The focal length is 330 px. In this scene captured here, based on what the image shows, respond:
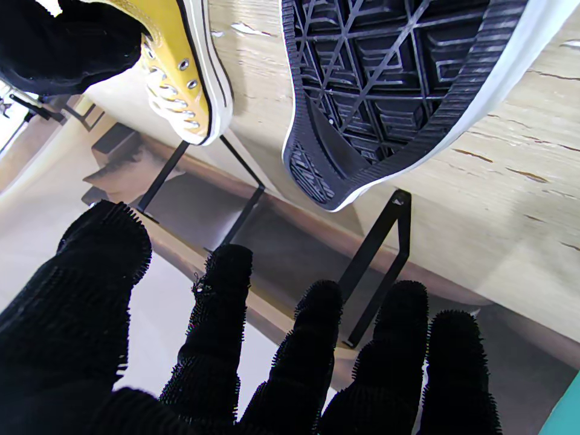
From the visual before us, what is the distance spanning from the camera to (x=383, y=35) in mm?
101

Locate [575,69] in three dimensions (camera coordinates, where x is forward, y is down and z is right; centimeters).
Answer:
(13.3, -5.6, 10.7)

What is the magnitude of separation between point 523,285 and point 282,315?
0.243m

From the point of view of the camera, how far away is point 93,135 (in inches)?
31.22

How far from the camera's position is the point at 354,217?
460mm

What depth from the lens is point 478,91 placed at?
0.311ft

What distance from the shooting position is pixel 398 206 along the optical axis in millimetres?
301

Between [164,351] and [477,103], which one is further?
[164,351]

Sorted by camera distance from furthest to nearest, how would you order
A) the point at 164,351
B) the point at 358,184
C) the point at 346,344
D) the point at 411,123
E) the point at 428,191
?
the point at 164,351
the point at 346,344
the point at 428,191
the point at 358,184
the point at 411,123

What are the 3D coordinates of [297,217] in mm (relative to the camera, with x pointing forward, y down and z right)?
(592, 0, 12)

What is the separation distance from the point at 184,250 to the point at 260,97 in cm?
18.2

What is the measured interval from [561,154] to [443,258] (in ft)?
0.796

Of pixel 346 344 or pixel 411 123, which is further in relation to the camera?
pixel 346 344

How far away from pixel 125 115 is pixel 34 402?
0.844 meters

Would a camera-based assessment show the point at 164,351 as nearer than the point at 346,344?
No

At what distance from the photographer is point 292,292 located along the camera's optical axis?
1.801ft

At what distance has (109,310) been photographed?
0.206ft

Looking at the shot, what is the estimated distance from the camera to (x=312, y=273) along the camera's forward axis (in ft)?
1.805

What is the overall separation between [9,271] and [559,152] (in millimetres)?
898

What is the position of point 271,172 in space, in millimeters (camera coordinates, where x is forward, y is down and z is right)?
(504, -68, -29)

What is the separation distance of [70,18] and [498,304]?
51.1 cm

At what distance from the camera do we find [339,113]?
0.474 feet

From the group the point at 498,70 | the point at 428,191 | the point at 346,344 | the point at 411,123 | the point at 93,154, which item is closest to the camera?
the point at 498,70
